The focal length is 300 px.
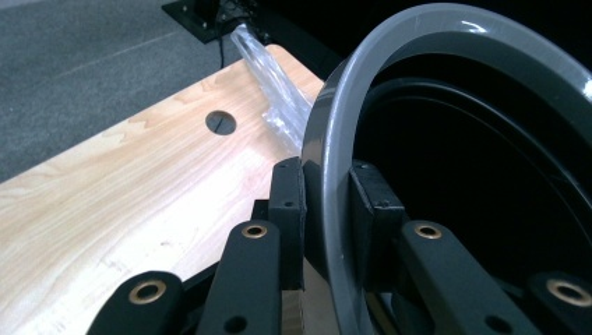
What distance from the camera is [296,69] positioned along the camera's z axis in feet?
2.047

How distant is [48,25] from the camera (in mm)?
1225

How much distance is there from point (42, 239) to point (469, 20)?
426 mm

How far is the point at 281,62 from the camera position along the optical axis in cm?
61.9

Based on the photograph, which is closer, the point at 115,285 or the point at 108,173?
the point at 115,285

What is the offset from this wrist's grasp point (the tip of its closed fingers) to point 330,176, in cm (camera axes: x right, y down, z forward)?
(0.0, -0.5, -3.0)

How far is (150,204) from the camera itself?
38.5 centimetres

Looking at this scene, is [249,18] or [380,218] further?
[249,18]

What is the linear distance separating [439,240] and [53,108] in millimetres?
1352

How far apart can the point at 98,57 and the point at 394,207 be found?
1.502m

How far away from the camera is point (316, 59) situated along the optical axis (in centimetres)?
151.8

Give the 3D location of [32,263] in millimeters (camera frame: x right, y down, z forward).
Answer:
(-274, 99, 313)

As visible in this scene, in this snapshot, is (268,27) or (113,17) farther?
(268,27)

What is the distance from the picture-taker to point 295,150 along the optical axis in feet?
1.686

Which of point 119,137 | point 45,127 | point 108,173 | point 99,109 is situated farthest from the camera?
point 99,109

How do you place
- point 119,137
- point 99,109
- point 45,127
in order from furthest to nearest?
point 99,109 > point 45,127 > point 119,137

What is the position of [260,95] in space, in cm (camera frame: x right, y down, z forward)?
(-6.5, -13.1, 55.1)

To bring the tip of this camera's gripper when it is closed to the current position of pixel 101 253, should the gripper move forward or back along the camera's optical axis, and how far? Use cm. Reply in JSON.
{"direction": "forward", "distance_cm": 22.5}

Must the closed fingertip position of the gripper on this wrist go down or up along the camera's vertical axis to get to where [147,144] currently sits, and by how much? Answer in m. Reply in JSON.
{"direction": "up", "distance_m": 0.040}

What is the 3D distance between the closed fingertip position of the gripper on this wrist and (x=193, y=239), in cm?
31.5

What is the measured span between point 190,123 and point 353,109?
1.369 feet

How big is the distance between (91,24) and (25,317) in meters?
1.419

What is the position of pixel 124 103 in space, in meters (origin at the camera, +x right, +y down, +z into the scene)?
(-0.663, -0.247, 1.170)

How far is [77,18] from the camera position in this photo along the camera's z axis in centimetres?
129.4

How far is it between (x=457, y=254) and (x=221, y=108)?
0.484m

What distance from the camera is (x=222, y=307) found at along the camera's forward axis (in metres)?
0.050

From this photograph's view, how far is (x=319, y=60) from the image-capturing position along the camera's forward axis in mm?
1517
